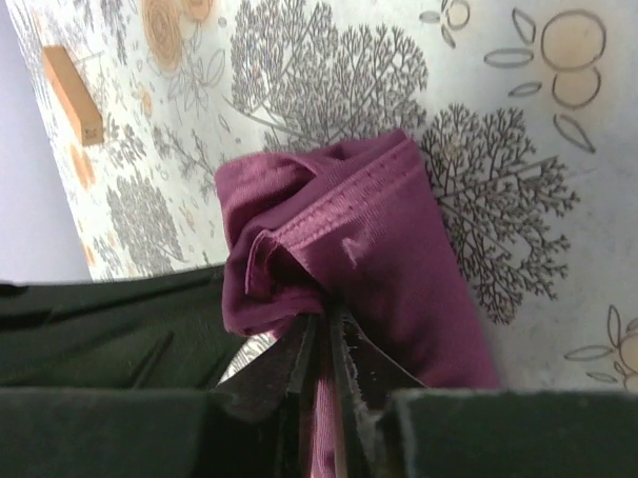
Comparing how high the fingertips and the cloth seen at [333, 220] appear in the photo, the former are lower.
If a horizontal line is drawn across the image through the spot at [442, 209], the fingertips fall below it.
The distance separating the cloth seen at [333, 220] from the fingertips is 0.048 meters.
